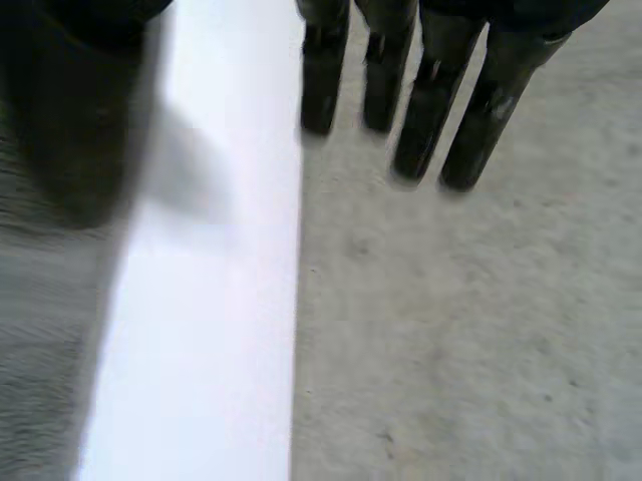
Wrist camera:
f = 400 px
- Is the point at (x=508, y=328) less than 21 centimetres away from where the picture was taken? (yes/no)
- no
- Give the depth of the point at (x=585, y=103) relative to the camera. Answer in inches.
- From where the picture was taken, the point at (x=585, y=103) is about 16.5 inches away.
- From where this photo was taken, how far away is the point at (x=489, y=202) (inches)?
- The point at (x=489, y=202) appears at a camera distance of 16.9 inches.
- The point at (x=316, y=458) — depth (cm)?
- Measured from the camera, the point at (x=316, y=458) is 43.4 centimetres away.
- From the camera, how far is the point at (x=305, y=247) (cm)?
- The point at (x=305, y=247) is at a depth of 47.7 centimetres.
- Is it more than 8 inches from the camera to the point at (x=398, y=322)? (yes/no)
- yes
